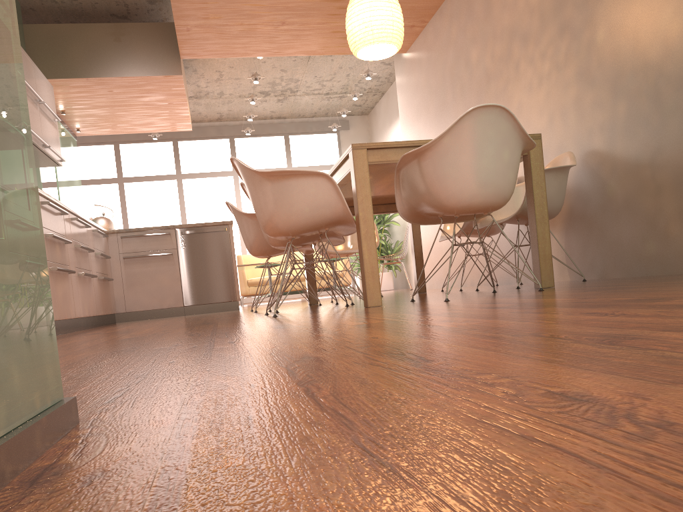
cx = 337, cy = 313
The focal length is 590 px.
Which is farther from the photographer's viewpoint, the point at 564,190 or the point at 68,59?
the point at 68,59

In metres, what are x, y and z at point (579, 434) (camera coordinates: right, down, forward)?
(0.15, 0.08, 0.37)

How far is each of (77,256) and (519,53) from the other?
3682 mm

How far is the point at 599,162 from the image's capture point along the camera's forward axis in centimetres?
372

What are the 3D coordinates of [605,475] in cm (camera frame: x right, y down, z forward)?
(13, 8, 29)

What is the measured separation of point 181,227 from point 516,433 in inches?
225

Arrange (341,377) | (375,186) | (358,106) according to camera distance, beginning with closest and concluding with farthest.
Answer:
(341,377) < (375,186) < (358,106)

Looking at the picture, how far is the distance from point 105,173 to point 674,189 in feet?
31.5

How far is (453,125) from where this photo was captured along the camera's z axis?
2.65 m

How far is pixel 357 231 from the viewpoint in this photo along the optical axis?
9.71 feet

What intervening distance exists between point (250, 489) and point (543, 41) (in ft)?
15.1

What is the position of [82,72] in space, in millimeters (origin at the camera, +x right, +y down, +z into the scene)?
(-2709, -2563, 6263)

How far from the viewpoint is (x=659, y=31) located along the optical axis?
3.13 m

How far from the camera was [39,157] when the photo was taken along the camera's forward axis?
5.19 metres

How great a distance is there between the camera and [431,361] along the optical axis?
763mm

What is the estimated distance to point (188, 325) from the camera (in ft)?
10.1

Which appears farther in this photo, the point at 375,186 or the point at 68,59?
the point at 68,59

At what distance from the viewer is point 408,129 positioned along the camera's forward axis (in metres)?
7.13

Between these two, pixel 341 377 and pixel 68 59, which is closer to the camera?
pixel 341 377

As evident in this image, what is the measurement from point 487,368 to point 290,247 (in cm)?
250

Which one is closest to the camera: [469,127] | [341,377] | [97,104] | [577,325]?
[341,377]

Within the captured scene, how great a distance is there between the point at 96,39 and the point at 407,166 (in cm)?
496

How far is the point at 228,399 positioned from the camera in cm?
63
